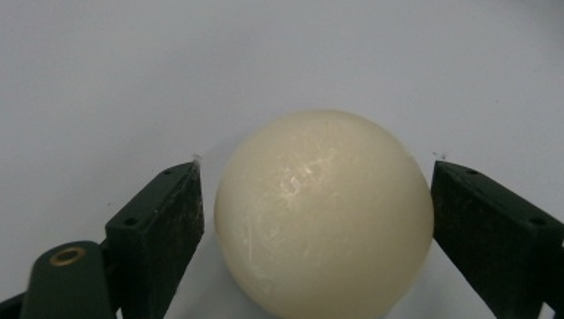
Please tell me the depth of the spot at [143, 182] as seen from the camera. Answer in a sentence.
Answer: Seen from the camera, the spot at [143, 182] lies at a depth of 12.6 cm.
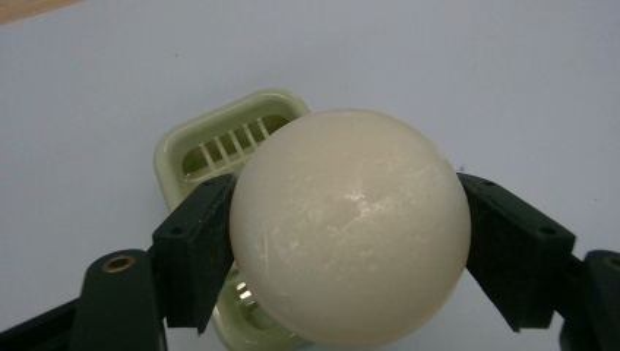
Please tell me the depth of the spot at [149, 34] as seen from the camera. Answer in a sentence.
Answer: Seen from the camera, the spot at [149, 34] lies at a depth of 24.0 cm.
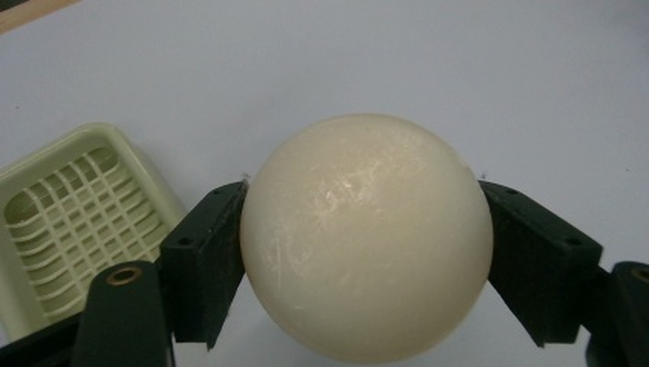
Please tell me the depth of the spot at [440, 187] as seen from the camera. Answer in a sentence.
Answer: Seen from the camera, the spot at [440, 187] lies at a depth of 7.7 cm.
